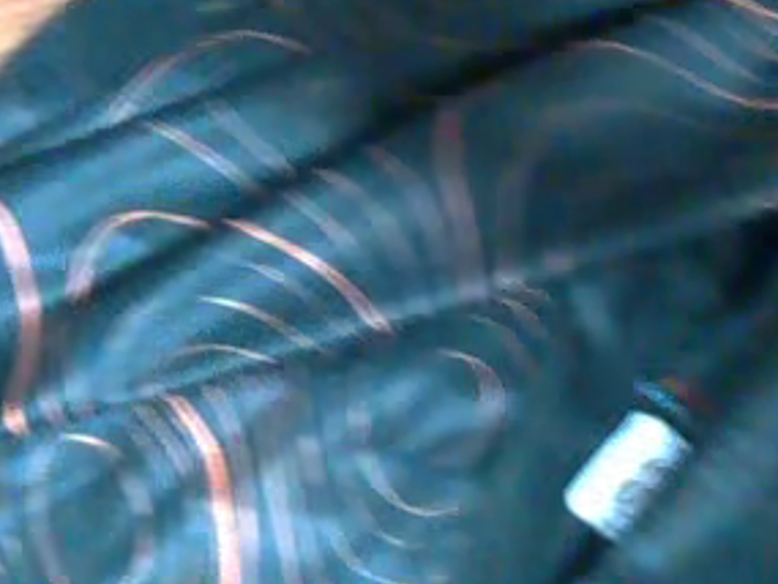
the white label seen at 612,489 actual length (m): 0.038
the white label seen at 612,489 width across (m): 0.020
the black garment seen at 520,118 camera range (m): 0.270
the white label seen at 612,489 distance from lens (m): 0.261
